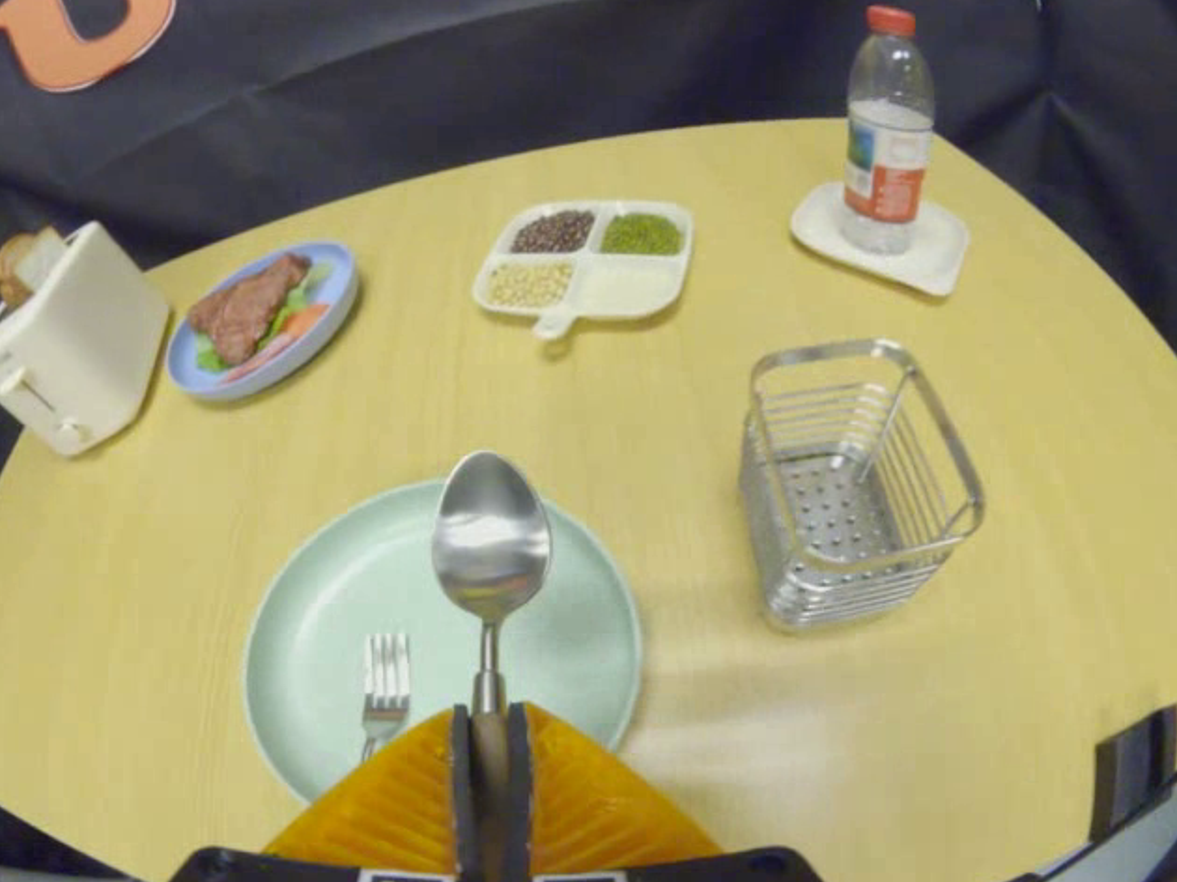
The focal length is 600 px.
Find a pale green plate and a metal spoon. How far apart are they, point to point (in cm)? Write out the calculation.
Pale green plate: at (352, 591), depth ≈ 30.1 cm
Metal spoon: at (492, 544), depth ≈ 16.1 cm
Difference across the image ≈ 9.7 cm
Depth difference = 30.1 - 16.1 = 14.0 cm
Distance = √(difference across the image² + depth difference²) = √(9.7² + 14.0²) = 17.0 cm
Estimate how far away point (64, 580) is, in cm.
38.5
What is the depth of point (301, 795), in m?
0.216
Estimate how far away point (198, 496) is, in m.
0.396
